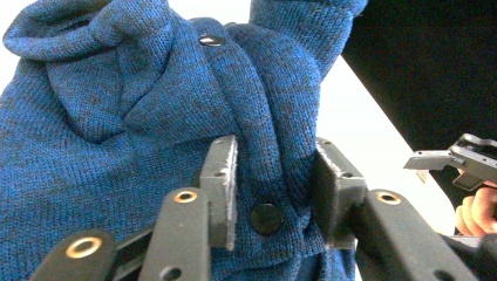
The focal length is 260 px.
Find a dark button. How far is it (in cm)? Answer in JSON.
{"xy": [266, 216], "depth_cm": 10.0}
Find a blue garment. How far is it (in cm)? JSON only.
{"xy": [123, 96], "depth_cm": 13.7}
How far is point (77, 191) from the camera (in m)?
0.12
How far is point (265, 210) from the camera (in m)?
0.10
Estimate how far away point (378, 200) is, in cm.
7.1
